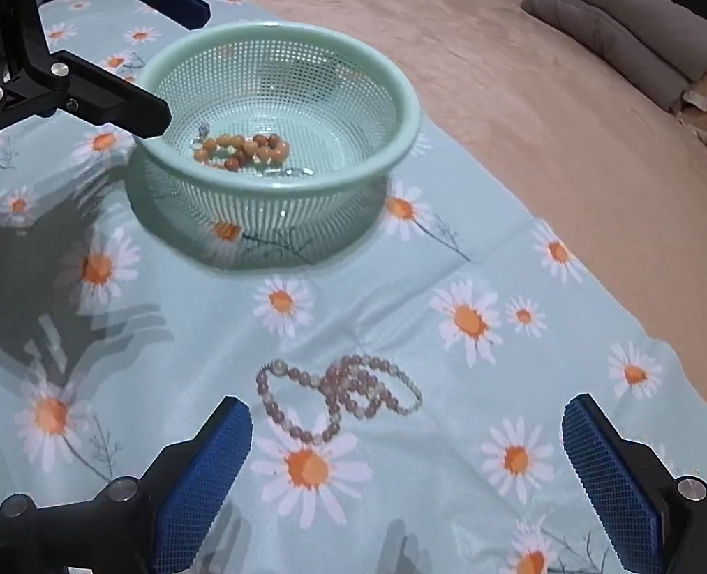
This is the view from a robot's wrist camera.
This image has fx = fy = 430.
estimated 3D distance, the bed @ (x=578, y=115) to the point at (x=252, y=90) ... 53.0 centimeters
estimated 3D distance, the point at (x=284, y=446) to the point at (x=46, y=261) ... 20.3 centimeters
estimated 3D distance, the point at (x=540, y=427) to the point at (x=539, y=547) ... 8.3 centimeters
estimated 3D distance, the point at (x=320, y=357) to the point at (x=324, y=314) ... 3.0 centimeters
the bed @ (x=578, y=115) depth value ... 59.7 centimeters
